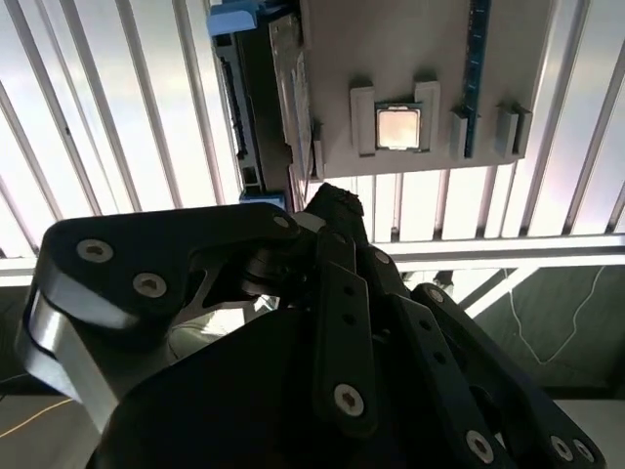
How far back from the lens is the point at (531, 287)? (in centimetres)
146.2 centimetres
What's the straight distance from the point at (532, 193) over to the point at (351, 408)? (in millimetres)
344 millimetres
